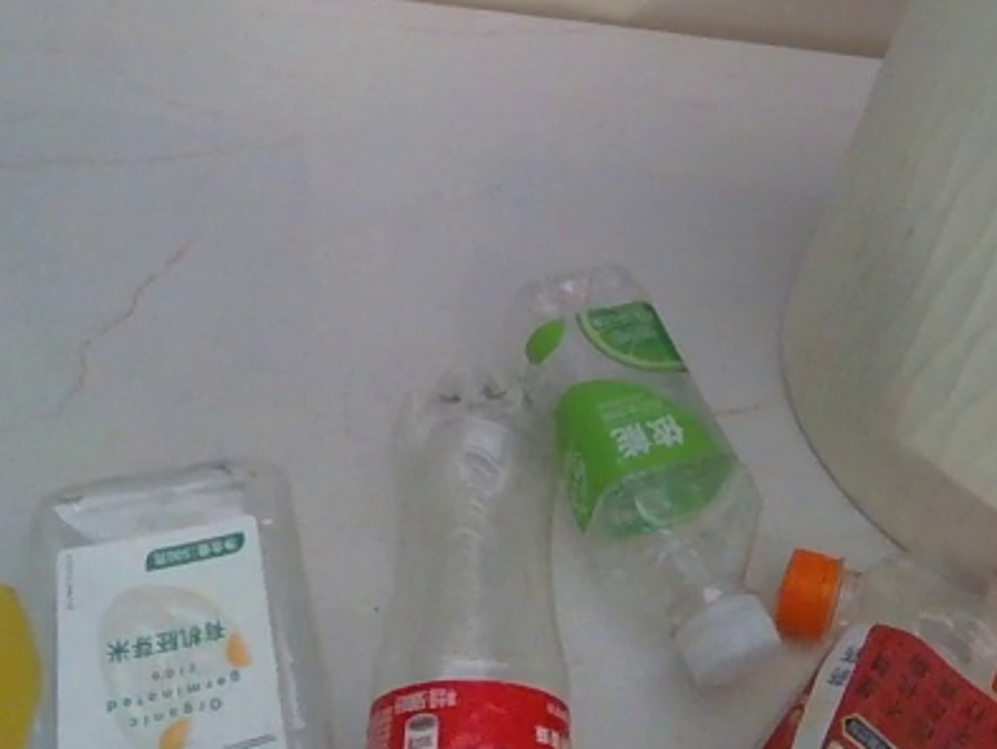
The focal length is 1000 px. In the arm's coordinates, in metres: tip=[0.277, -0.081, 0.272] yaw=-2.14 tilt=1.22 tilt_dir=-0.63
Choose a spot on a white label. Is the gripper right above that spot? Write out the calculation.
White label: at (170, 732)
Going straight down, the gripper lands: below the image
Error right in the image: about -0.069 m
Error up in the image: about 0.057 m
Image right, in the arm's axes = (cos(yaw), sin(yaw)) = (cos(-2.14), sin(-2.14)) = (-0.539, -0.842)
Image up, in the arm's axes = (-sin(yaw), cos(yaw)) = (0.842, -0.539)
Move = error right * image right + error up * image up = -0.069 * (-0.539, -0.842) + 0.057 * (0.842, -0.539) = (0.085, 0.027) m
Goal = tip + move = (0.277, -0.081) + (0.085, 0.027) = (0.362, -0.054) m
Distance to move = sqrt(0.085^2 + 0.027^2) = 0.089 m
Lined up (within 0.02 m)? 0.089 >= 0.02, so no
